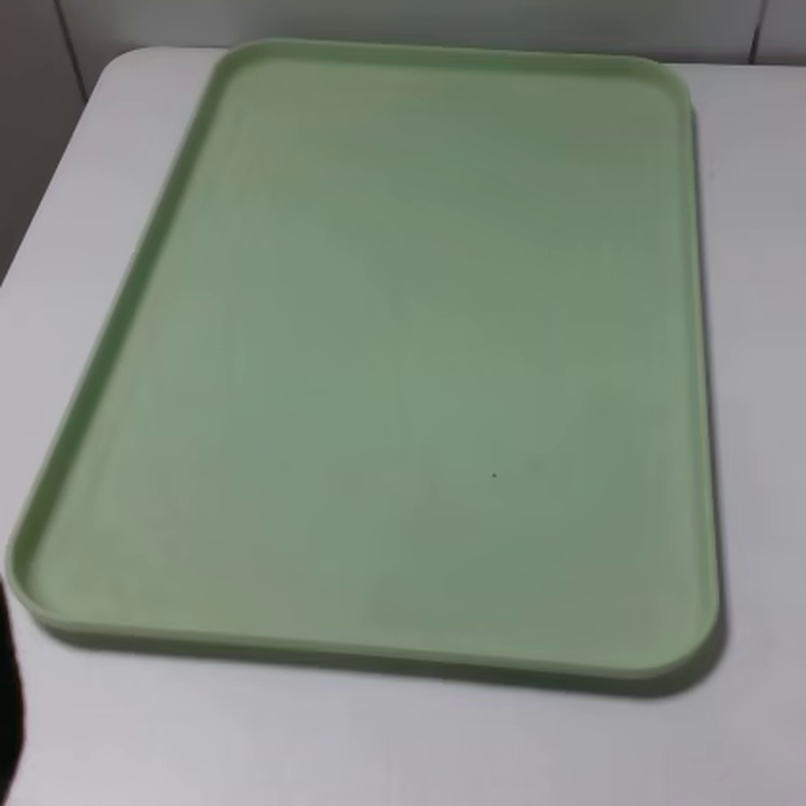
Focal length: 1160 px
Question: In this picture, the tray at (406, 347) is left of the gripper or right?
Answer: Left.

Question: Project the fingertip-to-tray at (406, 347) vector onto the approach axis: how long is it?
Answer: About 38.5 cm.

